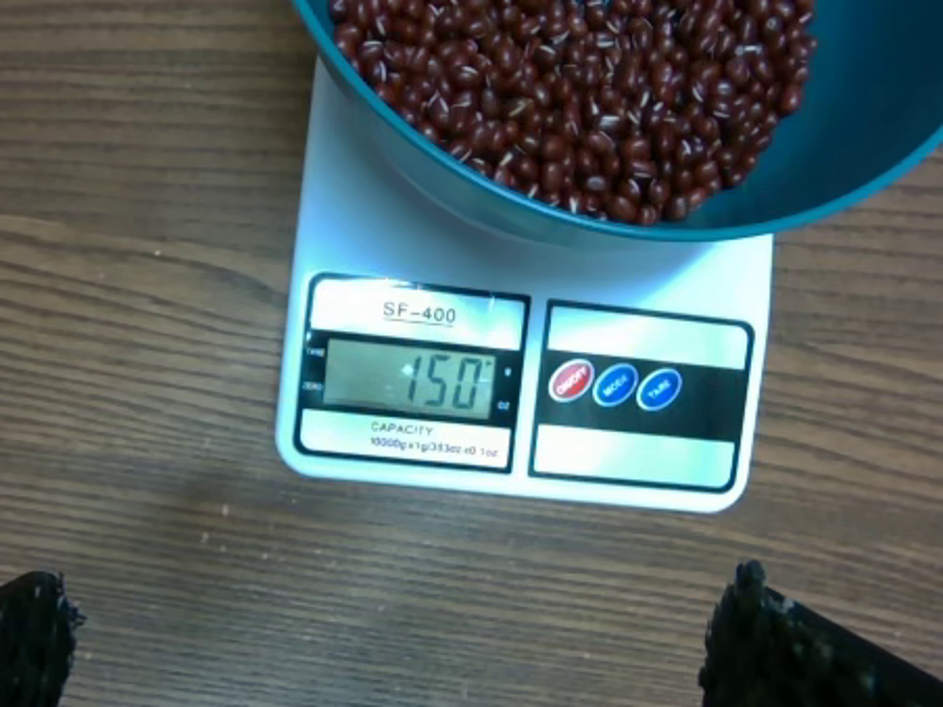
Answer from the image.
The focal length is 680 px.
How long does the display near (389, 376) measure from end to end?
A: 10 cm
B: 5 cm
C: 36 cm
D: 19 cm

B

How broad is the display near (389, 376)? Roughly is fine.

2 cm

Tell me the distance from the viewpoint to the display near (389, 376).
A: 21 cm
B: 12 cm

A

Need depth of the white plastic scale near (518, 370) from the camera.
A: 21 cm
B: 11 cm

A

